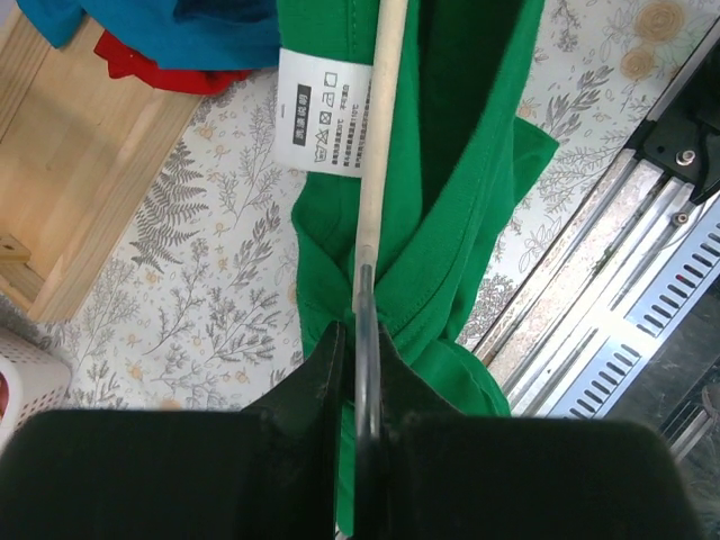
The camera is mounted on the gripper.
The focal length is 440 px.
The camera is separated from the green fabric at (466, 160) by 13.2cm.
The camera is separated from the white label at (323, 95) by 11.5cm.
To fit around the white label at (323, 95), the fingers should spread 2.4cm.
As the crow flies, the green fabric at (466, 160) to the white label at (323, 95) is 4.7cm.
